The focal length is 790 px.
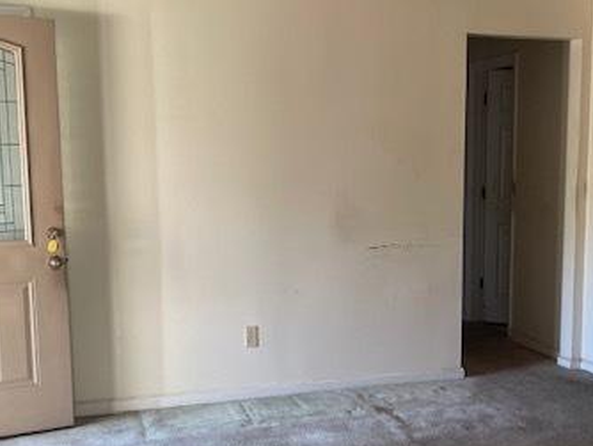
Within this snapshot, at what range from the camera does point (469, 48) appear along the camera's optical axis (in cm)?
605

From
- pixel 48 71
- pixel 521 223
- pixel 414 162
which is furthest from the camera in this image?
pixel 521 223

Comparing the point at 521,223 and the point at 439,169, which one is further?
the point at 521,223

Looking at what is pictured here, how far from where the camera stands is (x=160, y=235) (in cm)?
419

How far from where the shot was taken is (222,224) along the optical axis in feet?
14.0

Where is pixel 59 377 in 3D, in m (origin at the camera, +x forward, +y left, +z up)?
(3.94, 1.16, -0.76)

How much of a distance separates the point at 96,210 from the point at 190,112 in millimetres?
692

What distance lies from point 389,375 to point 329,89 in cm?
169

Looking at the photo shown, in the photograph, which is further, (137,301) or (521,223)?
(521,223)

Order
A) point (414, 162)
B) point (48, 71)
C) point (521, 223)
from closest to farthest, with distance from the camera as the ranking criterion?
point (48, 71) < point (414, 162) < point (521, 223)

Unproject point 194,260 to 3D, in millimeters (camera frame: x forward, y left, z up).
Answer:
(4255, 538, -202)

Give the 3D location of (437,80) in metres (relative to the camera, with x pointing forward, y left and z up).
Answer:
(4.55, -0.82, 0.81)

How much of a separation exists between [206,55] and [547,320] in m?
2.83

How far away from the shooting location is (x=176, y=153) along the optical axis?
4175 millimetres

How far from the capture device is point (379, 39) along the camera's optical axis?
4442 mm

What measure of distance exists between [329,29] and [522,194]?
1.99 meters

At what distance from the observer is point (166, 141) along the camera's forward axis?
13.6 ft

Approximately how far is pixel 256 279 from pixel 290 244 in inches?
10.6

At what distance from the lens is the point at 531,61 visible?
17.5 ft

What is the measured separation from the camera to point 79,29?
4.02 m

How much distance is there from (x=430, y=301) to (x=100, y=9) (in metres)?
2.40

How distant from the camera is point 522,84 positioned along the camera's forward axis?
17.8 ft
